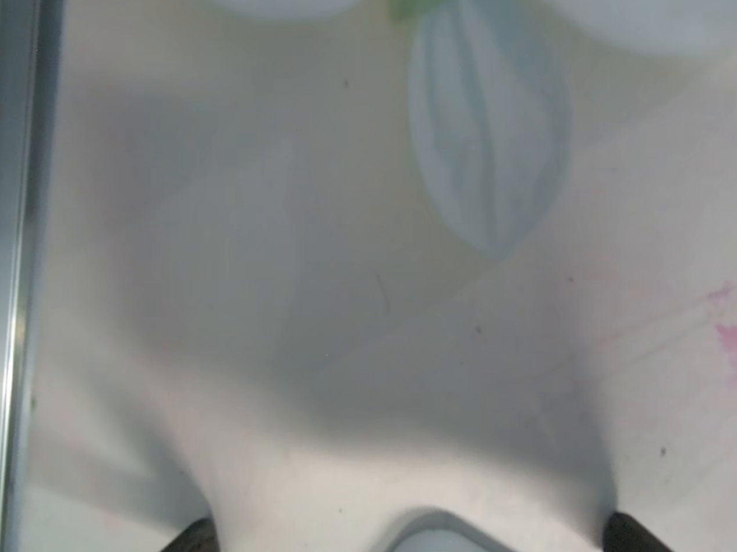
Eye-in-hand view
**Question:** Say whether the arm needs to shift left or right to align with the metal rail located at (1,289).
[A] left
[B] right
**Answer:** [A]

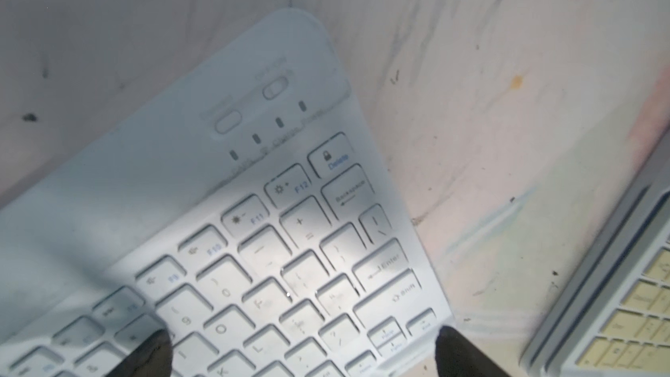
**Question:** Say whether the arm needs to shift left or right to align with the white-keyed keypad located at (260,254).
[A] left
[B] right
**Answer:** [A]

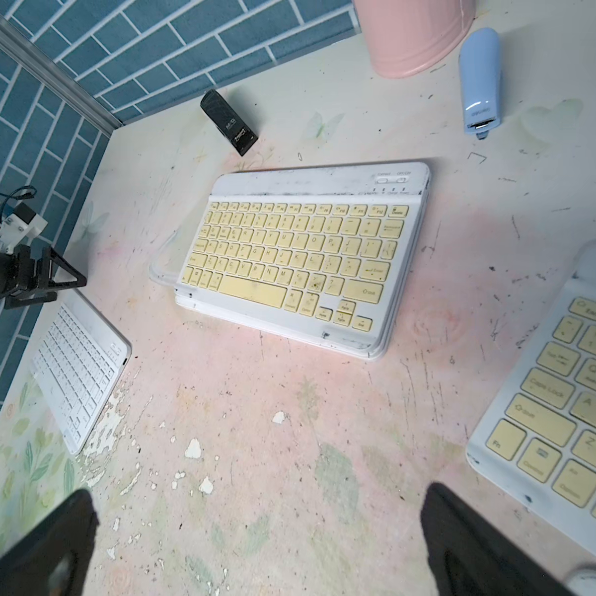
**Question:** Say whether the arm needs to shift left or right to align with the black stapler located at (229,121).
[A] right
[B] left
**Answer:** [B]

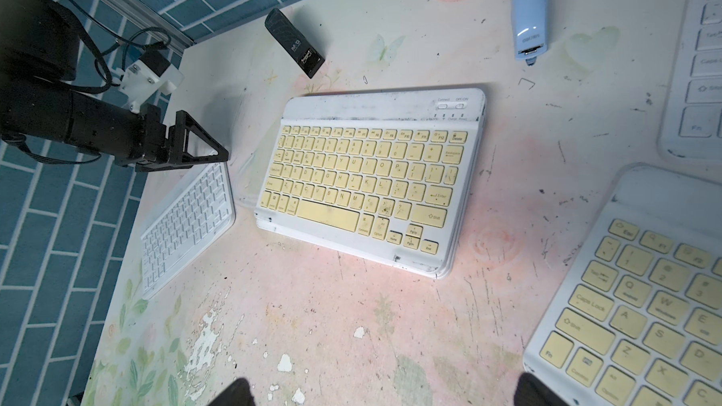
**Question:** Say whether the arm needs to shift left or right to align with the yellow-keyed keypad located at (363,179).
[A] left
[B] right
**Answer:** [A]

